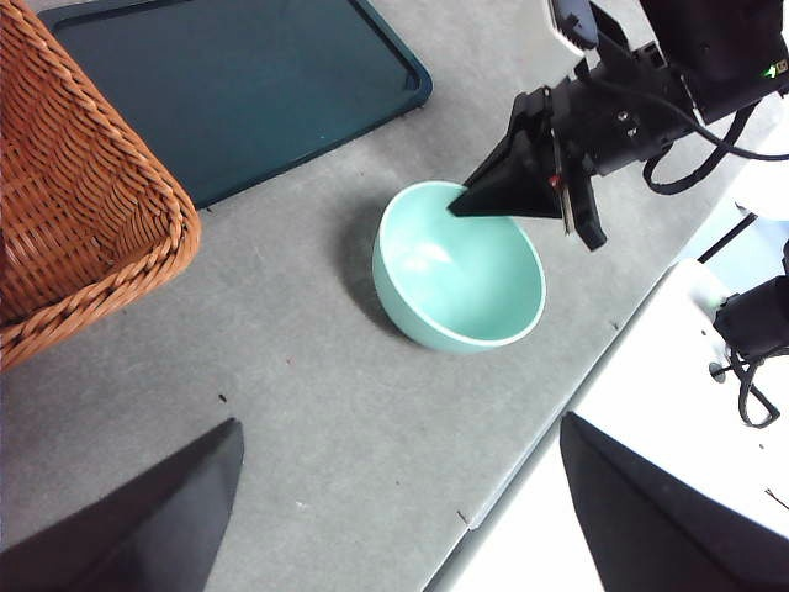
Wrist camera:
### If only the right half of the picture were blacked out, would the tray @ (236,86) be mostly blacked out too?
no

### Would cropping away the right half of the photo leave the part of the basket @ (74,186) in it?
yes

